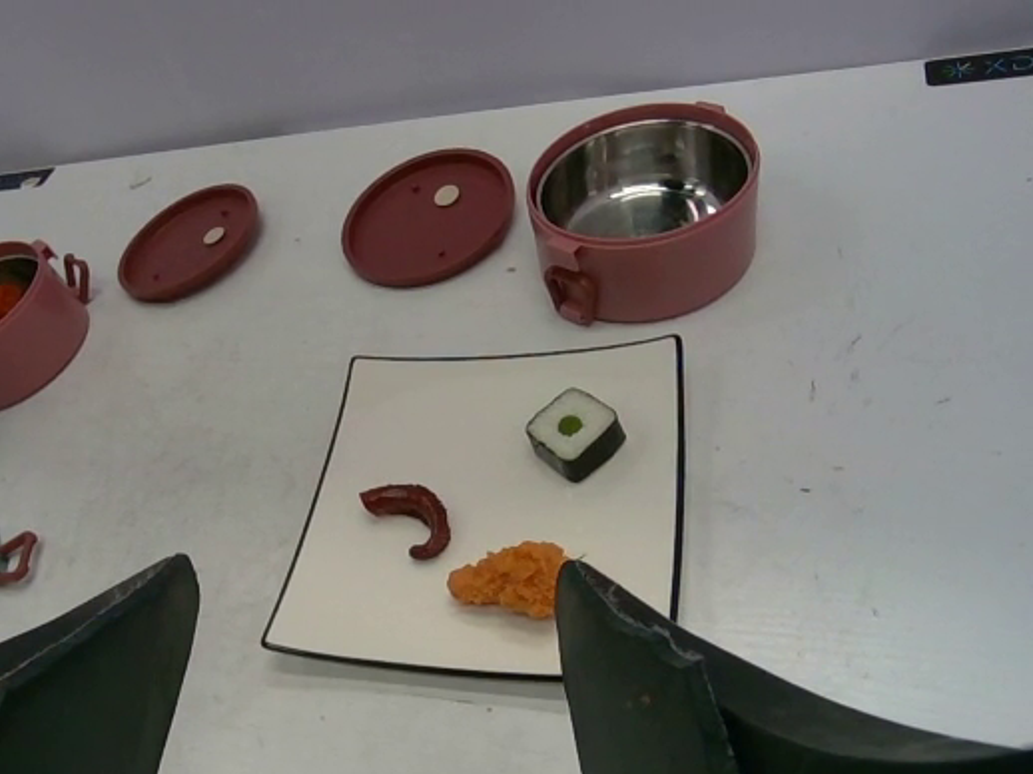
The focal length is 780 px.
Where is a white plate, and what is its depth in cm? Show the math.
Location: (439, 425)
Edges: (314, 507), (681, 507)
Size in pixels = 681 - 314 = 367 px
Actual size ≈ 21.4 cm
Depth = focal length * actual size / size in pixels = 780 * 21.4 / 367 = 45.5 cm
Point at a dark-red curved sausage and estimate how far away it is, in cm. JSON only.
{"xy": [417, 501], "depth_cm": 45.4}
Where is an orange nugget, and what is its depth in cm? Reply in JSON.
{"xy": [515, 577], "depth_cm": 38.2}
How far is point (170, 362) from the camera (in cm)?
63.3
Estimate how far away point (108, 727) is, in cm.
10.6
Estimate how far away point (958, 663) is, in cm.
34.3
